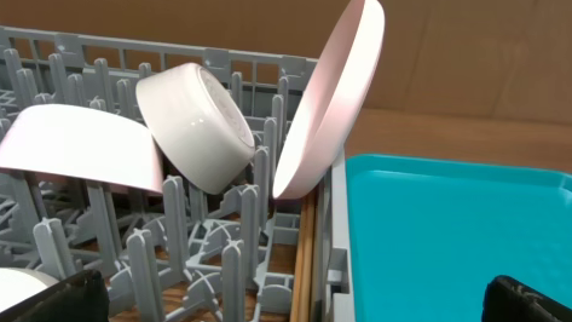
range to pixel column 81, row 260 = 29.9 centimeters
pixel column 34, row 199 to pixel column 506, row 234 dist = 40.1 centimeters
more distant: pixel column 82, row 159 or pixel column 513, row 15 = Pixel column 513, row 15
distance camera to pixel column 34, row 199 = 27.7 centimeters
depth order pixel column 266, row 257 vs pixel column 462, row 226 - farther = Pixel column 462, row 226
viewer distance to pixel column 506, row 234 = 37.2 centimeters
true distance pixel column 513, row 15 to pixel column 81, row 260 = 59.1 centimeters
